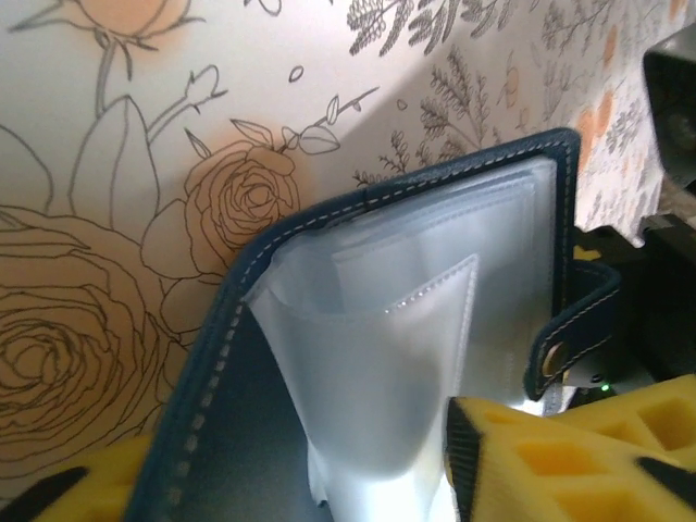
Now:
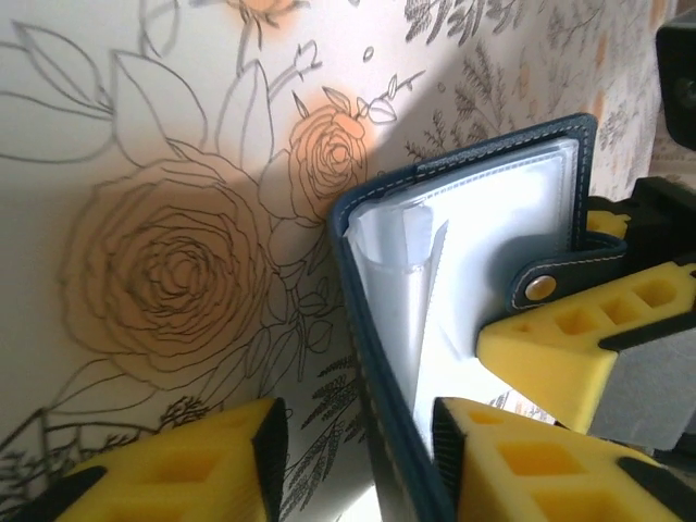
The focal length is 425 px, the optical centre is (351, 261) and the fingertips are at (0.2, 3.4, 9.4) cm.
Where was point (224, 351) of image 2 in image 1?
[105, 439]
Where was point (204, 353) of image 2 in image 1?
[75, 446]
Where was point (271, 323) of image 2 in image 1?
[170, 398]
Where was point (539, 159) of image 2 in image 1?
[512, 184]
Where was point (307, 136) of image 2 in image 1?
[210, 180]
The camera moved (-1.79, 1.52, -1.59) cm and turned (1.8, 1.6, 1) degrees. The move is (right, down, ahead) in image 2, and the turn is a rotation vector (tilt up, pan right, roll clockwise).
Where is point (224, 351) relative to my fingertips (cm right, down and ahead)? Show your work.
Match in image 1: (105, 439)
Lens distortion: small
With the camera's turn undone = (105, 439) rotated by (-1.8, -1.6, -1) degrees = (89, 463)
Shift in x = 89 - 224 = -135 px
Pixels from centre = 89 - 351 = -262 px
Depth = (focal length · move right - pixels from centre · move ahead) / shift = (425 · (-1.79) - (-262) · (-1.59)) / (-135) = (-760.75 - 416.58) / (-135) = -1177.33 / (-135) = 8.7 cm
Right of the camera = (x - centre x) · depth / focal length = (224 - 351) · 8.7 / 425 = -2.6 cm
Down from the camera = (y - centre y) · depth / focal length = (351 - 261) · 8.7 / 425 = 1.8 cm
Offset = (right, down, depth) - fingertips = (-2.6, 1.8, 8.7) - (0.2, 3.4, 9.4) = (-2.8, -1.6, -0.7) cm
Would closing now pinch that exact spot? maybe
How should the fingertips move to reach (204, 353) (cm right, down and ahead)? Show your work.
Match in image 1: (75, 446)
Lens distortion: small
With the camera's turn undone = (75, 446) rotated by (-1.8, -1.6, -1) degrees = (57, 471)
Shift in x = 57 - 204 = -147 px
Pixels from centre = 57 - 351 = -294 px
Depth = (focal length · move right - pixels from centre · move ahead) / shift = (425 · (-1.79) - (-294) · (-1.59)) / (-147) = (-760.75 - 467.46) / (-147) = -1228.21 / (-147) = 8.4 cm
Right of the camera = (x - centre x) · depth / focal length = (204 - 351) · 8.4 / 425 = -2.9 cm
Down from the camera = (y - centre y) · depth / focal length = (353 - 261) · 8.4 / 425 = 1.8 cm
Offset = (right, down, depth) - fingertips = (-2.9, 1.8, 8.4) - (0.2, 3.4, 9.4) = (-3.1, -1.6, -1.0) cm
Would closing now pinch that exact spot? no
